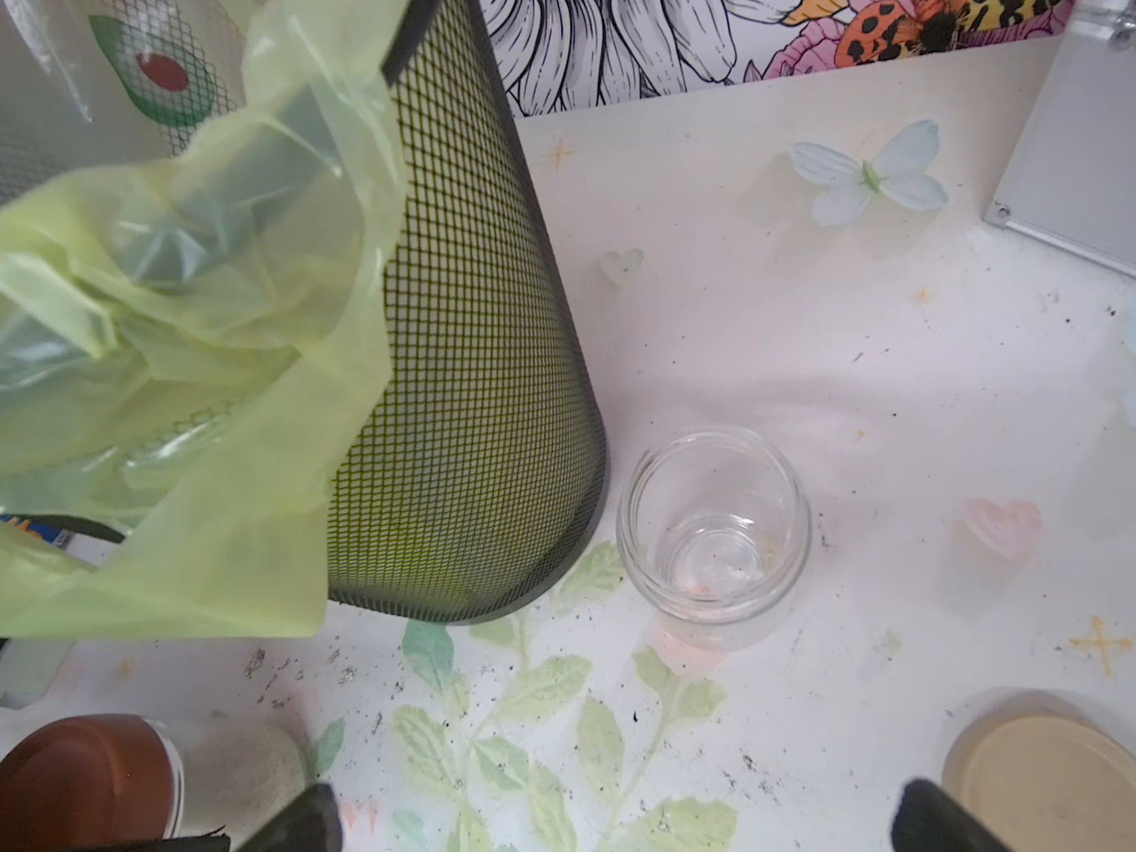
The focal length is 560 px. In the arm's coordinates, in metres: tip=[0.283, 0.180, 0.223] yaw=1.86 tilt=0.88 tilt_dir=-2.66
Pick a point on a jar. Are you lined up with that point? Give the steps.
Jar: pixel (92, 796)
Where the gripper would land, going straight down: (710, 760)
Offset right in the image: about -0.257 m
Offset up in the image: about -0.015 m
Image right, in the arm's axes = (cos(yaw), sin(yaw)) = (cos(1.86), sin(1.86)) = (-0.285, 0.958)
Image up, in the arm's axes = (-sin(yaw), cos(yaw)) = (-0.958, -0.285)
Move = offset right * image right + offset up * image up = -0.257 * (-0.285, 0.958) + (-0.015) * (-0.958, -0.285) = (0.088, -0.242) m
Goal = tip + move = (0.283, 0.180) + (0.088, -0.242) = (0.371, -0.062) m
Length of the move = sqrt(0.088^2 + (-0.242)^2) = 0.258 m
Lined up (within 0.02 m)? 0.258 >= 0.02, so no
